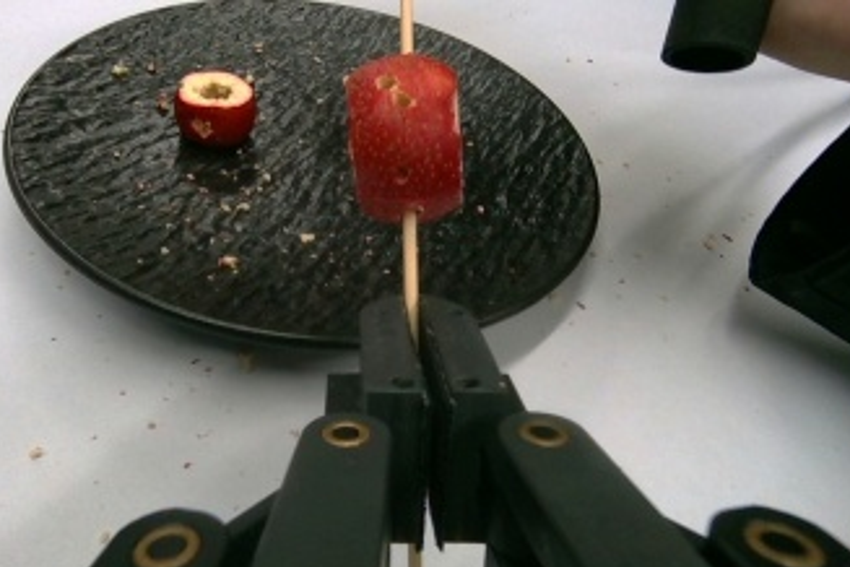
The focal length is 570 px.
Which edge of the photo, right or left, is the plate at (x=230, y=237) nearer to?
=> left
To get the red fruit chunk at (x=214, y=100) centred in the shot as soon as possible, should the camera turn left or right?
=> left
